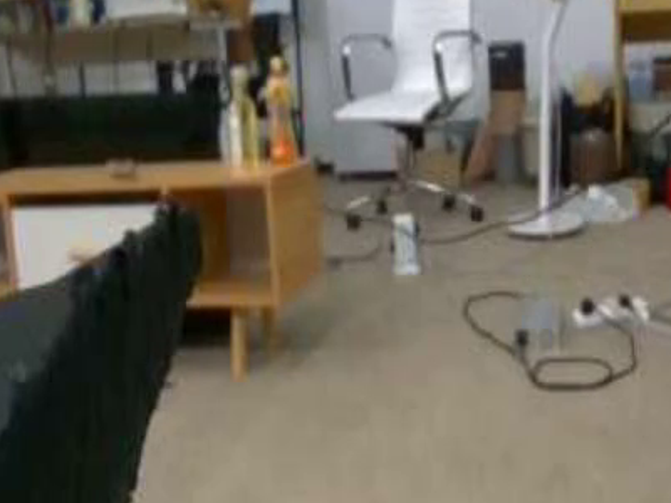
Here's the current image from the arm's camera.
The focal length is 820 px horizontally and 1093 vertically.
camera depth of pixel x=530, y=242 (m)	3.1
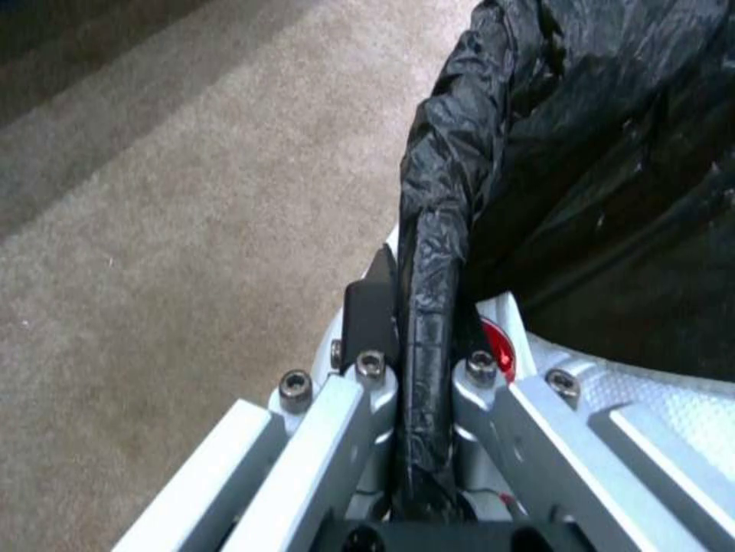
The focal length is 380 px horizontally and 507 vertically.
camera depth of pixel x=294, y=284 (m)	0.5
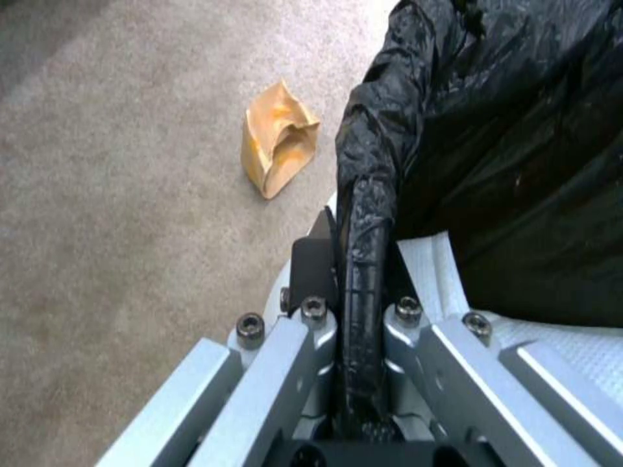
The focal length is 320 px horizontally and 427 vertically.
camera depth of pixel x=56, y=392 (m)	0.4
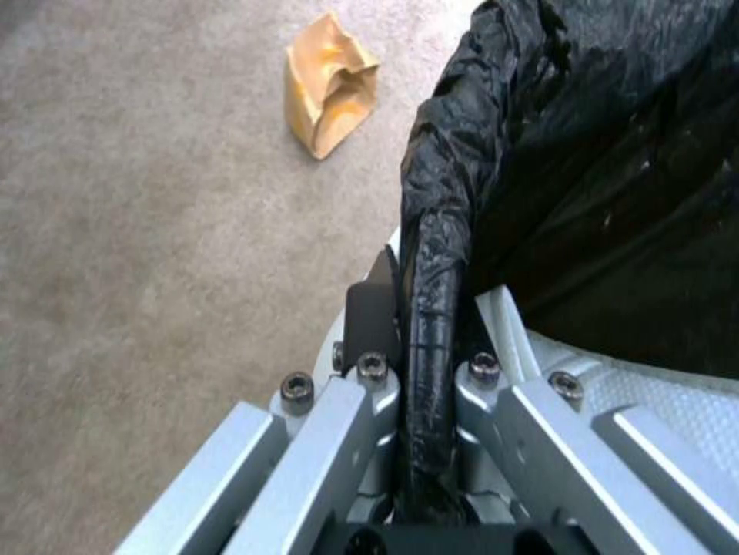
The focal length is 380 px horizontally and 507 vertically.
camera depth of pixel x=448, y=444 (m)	0.1
